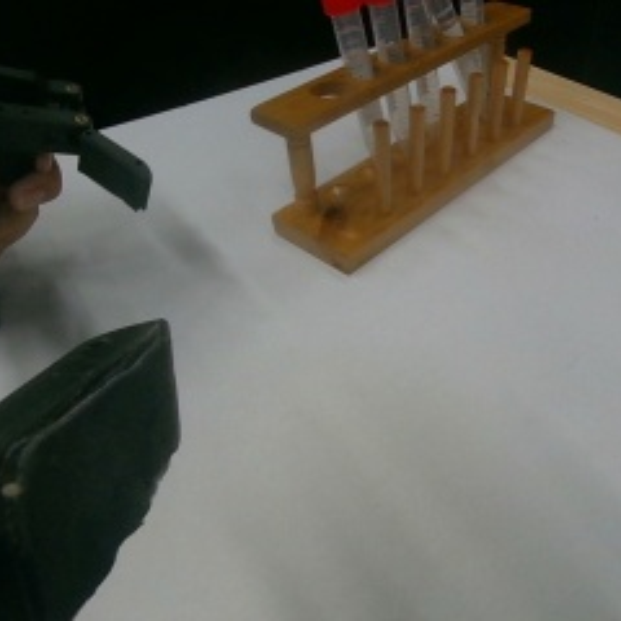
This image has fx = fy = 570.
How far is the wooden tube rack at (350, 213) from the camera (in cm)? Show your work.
Physical size ≈ 9.6 cm
Edges: (375, 60), (439, 204)
Size in the image = √((439 − 375)² + (204 − 60)²) = 158 px
Depth = focal length × physical size / size in the image = 570 × 9.6 / 158 = 34.6 cm
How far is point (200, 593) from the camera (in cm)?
20.4
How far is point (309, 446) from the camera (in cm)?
24.9
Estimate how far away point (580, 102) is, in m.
0.54
